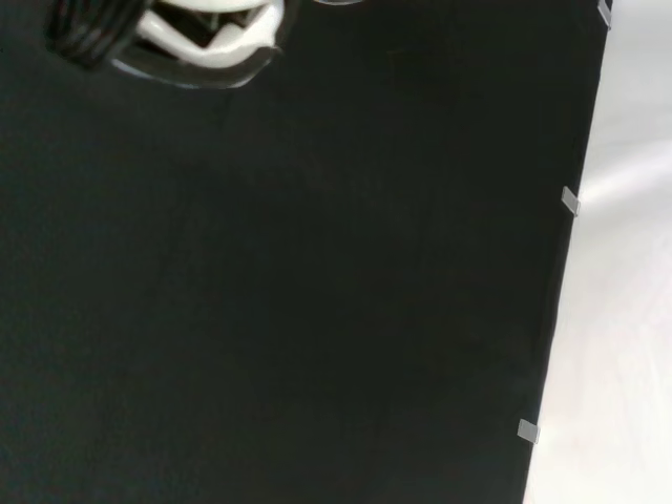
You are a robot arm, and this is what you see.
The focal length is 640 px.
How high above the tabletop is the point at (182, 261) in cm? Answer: Its height is 0.0 cm.
